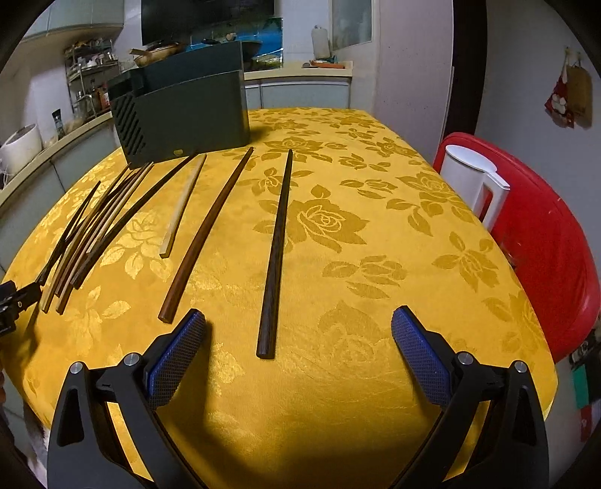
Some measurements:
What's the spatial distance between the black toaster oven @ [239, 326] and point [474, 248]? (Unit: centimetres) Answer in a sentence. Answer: I can't tell, because I don't see any black toaster oven.
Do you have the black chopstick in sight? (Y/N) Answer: Y
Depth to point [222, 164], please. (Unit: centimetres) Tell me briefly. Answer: Maybe 26.0 cm.
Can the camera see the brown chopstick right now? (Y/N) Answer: Y
